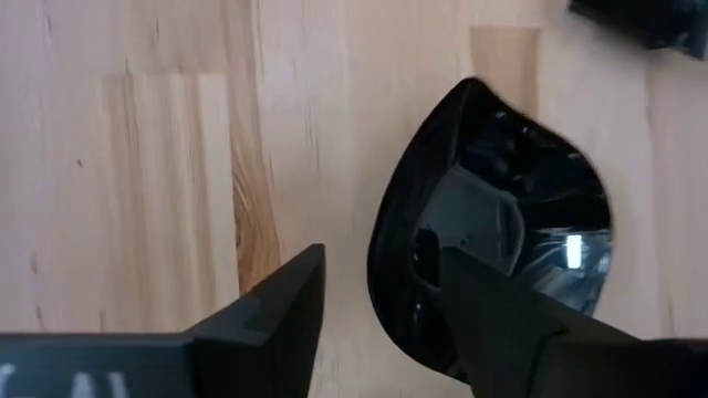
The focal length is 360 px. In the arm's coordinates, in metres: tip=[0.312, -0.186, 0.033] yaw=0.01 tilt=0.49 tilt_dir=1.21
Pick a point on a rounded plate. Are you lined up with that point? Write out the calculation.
Rounded plate: pixel (493, 239)
Spot straight below the gripper: (384, 263)
Error right in the picture ≈ 0.042 m
Error up in the picture ≈ 0.008 m
Picture right, in the arm's axes = (cos(yaw), sin(yaw)) = (cos(0.01), sin(0.01)) = (1.000, 0.010)
Picture up, in the arm's axes = (-sin(yaw), cos(yaw)) = (-0.010, 1.000)
Move = error right × picture right + error up × picture up = 0.042 × (1.000, 0.010) + 0.008 × (-0.010, 1.000) = (0.042, 0.008) m
Target = tip + move = (0.312, -0.186) + (0.042, 0.008) = (0.354, -0.178) m
Distance to move = √(0.042² + 0.008²) = 0.043 m
Lined up (within 0.02 m)? 0.043 ≥ 0.02, so no
